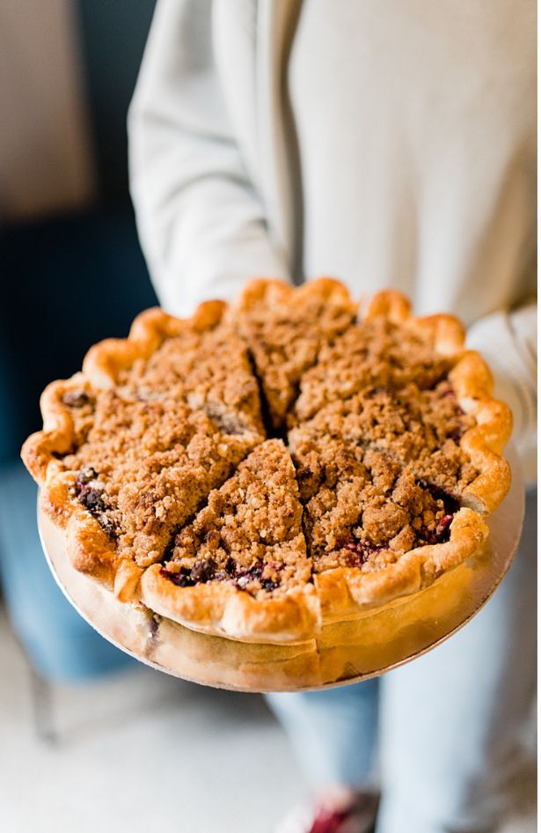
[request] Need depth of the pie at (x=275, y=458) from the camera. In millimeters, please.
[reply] 603 mm
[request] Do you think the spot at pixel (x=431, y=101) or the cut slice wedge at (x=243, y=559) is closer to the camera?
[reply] The cut slice wedge at (x=243, y=559)
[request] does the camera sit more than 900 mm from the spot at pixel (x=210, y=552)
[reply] No
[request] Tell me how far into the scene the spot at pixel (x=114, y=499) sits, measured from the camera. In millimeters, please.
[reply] 592 mm
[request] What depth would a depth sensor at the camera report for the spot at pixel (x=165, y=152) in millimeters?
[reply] 827 mm
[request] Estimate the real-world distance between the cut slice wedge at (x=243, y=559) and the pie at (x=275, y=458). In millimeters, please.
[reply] 63 mm
